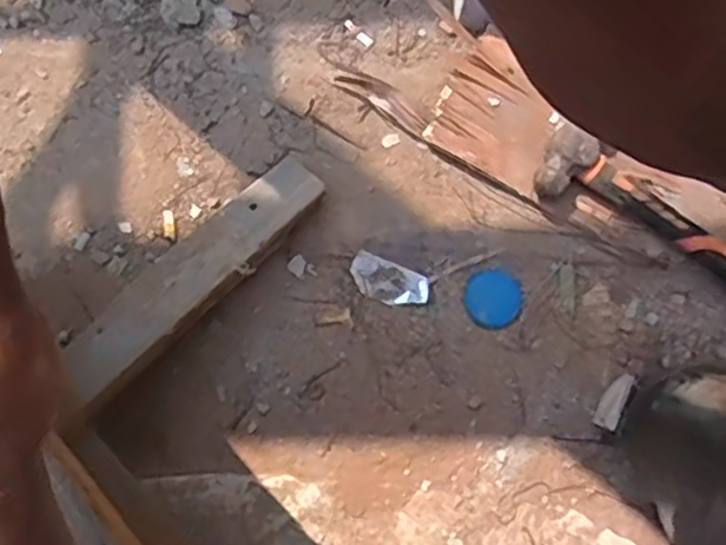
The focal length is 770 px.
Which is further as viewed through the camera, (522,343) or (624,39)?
(522,343)

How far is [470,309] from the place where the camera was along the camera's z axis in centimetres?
73.8

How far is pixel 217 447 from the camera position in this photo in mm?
694

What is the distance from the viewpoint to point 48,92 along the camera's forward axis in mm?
769

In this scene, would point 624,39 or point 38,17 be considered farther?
point 38,17

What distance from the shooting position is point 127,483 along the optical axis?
2.198 ft

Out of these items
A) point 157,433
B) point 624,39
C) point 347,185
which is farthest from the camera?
point 347,185

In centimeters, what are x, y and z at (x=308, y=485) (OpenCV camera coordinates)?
(-4.9, 18.9, 69.2)

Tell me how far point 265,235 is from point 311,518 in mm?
254

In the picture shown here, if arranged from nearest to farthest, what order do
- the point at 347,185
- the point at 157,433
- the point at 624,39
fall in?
the point at 624,39, the point at 157,433, the point at 347,185

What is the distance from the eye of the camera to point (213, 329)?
28.42 inches

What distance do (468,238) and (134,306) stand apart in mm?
315

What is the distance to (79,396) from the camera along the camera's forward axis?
0.61 metres

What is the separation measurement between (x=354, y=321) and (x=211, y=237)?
0.513 ft

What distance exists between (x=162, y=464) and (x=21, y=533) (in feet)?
1.55

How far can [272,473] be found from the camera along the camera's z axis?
2.272 feet

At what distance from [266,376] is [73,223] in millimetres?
240

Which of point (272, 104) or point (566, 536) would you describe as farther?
point (272, 104)

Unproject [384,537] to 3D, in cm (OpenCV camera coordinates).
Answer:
(1.9, 23.1, 68.1)

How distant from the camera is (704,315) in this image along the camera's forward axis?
747 millimetres

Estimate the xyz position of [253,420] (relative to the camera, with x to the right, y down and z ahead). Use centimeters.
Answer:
(-10.0, 13.5, 70.7)

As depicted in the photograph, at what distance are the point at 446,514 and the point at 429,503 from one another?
1.7 centimetres

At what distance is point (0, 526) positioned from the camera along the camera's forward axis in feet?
0.71
